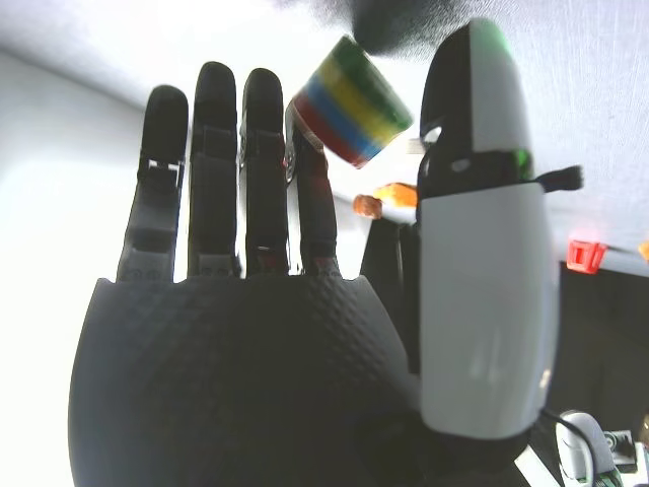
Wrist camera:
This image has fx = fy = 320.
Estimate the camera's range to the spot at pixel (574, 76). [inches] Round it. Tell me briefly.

The z-distance from the camera to the spot at pixel (574, 76) is 5 in.

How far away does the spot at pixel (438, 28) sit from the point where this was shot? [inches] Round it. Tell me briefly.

The spot at pixel (438, 28) has a depth from the camera of 5 in.

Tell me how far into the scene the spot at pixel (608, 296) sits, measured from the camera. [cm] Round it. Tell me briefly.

The camera sees the spot at pixel (608, 296) at a depth of 79 cm.

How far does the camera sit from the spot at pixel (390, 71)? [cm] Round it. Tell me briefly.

The spot at pixel (390, 71) appears at a camera distance of 15 cm.

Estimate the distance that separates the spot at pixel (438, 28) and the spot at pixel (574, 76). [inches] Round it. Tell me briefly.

Between the spot at pixel (438, 28) and the spot at pixel (574, 76), the distance is 2 in.

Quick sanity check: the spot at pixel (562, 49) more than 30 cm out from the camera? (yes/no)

No.

